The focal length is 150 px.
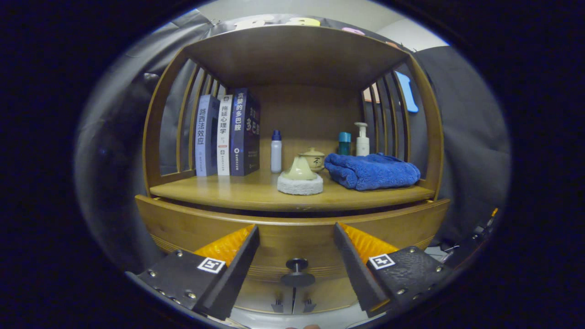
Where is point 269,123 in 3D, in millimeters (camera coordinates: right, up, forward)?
(-95, 197, 509)

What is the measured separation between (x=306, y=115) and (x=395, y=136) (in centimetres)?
31.7

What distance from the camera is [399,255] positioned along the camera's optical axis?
0.207ft

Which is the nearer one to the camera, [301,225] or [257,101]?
[301,225]

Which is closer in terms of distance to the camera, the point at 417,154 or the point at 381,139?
the point at 381,139

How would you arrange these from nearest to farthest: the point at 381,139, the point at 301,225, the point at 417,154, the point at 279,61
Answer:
1. the point at 301,225
2. the point at 279,61
3. the point at 381,139
4. the point at 417,154

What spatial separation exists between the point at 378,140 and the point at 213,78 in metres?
0.589

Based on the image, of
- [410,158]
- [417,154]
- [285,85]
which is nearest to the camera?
[410,158]

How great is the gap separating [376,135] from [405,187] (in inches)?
10.07

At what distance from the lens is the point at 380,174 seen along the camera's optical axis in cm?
22.4

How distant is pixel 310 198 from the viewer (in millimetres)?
202

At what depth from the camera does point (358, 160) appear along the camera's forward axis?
26.1 centimetres

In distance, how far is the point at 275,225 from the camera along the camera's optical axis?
145 millimetres

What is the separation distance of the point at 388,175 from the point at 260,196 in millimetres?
214

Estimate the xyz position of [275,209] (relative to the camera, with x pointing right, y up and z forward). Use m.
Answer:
(-0.024, -0.053, 0.175)

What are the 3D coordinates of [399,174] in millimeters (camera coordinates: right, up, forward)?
(189, -8, 227)

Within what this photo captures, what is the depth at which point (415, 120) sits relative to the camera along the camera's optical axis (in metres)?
0.570

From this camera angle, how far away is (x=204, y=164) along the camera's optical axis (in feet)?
1.079

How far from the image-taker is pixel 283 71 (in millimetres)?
384

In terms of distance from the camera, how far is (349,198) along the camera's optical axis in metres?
0.199

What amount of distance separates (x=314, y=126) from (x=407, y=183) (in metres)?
0.386

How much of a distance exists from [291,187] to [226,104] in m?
0.316

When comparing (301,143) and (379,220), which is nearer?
(379,220)
